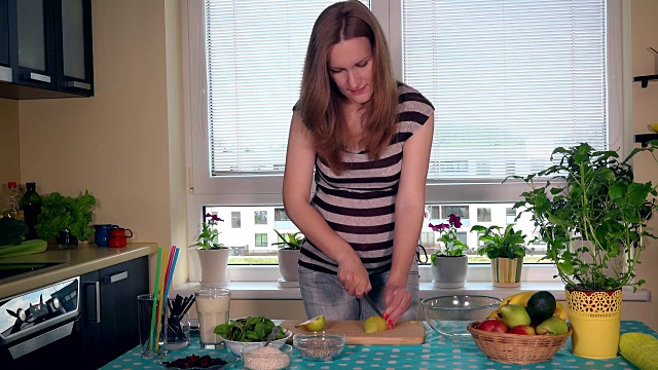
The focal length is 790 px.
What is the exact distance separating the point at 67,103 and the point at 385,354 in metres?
2.41

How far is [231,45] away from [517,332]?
243 centimetres

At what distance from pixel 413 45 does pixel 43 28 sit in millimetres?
1572

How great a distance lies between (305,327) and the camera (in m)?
1.83

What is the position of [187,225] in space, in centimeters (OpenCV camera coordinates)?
(-67, 19, 375)

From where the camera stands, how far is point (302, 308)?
3459mm

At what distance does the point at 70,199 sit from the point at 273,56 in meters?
1.11

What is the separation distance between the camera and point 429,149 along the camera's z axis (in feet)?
7.14

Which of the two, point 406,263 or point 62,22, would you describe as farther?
point 62,22

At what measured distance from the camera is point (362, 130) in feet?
7.14

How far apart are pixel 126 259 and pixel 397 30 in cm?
154

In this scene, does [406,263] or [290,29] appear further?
[290,29]

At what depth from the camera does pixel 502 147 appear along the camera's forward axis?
3.54 meters

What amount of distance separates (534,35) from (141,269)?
6.55 feet

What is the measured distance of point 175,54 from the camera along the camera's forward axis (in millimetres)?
3643

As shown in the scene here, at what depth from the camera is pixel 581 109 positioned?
11.4 ft

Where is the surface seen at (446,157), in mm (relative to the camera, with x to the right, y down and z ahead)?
(530, -123, 3576)

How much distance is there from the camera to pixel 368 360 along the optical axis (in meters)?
1.65

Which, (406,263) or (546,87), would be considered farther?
(546,87)

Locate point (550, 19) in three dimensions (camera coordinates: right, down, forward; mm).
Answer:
(975, -731, 3498)

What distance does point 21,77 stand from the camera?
3033 mm
